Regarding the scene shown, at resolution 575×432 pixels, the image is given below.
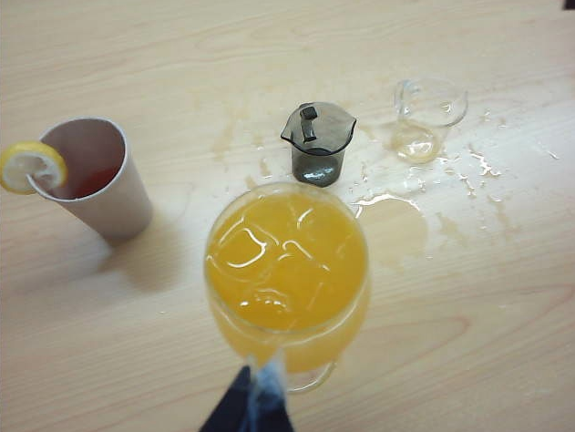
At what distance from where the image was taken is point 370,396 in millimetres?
319

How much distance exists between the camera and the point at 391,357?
1.086 ft

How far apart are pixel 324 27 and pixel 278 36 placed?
0.058 meters

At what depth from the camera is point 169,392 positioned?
322 millimetres

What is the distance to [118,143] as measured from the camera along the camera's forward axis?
1.113 feet

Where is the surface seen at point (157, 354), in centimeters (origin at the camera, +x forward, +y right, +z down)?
(33.5, -10.5, 11.2)

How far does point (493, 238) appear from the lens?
0.377 metres

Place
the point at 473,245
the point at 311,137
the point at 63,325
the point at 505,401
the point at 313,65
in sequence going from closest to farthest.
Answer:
the point at 505,401, the point at 63,325, the point at 473,245, the point at 311,137, the point at 313,65

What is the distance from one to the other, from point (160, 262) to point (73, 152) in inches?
4.56

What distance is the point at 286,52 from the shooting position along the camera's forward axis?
48.9cm

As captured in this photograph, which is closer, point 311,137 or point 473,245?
point 473,245

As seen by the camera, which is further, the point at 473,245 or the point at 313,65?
the point at 313,65

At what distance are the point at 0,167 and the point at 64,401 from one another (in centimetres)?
18.1

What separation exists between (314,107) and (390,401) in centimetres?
25.9

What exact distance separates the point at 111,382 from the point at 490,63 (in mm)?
505

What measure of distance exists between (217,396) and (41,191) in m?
0.198

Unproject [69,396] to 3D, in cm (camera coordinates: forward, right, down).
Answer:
(32.2, -16.8, 13.9)

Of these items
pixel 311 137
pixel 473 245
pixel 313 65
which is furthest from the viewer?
pixel 313 65

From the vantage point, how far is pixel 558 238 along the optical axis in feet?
1.234

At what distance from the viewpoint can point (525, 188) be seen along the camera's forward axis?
1.314 ft

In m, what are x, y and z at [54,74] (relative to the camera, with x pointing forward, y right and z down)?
(0.477, -0.265, -0.161)

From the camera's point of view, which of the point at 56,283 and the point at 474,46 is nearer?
the point at 56,283

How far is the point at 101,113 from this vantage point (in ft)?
1.477
